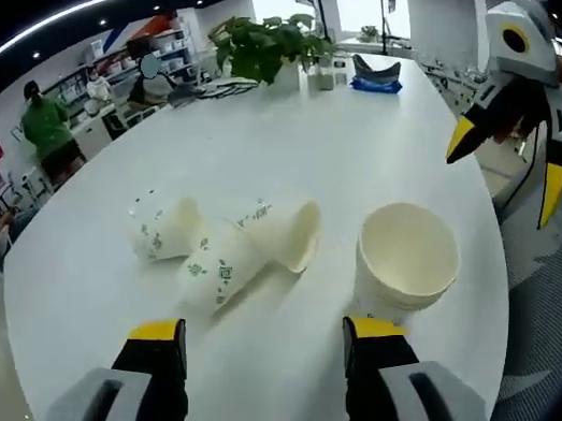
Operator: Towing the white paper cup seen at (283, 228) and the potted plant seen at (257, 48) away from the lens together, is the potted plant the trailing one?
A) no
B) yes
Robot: A)
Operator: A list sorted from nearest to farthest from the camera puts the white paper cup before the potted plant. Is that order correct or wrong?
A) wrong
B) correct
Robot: B)
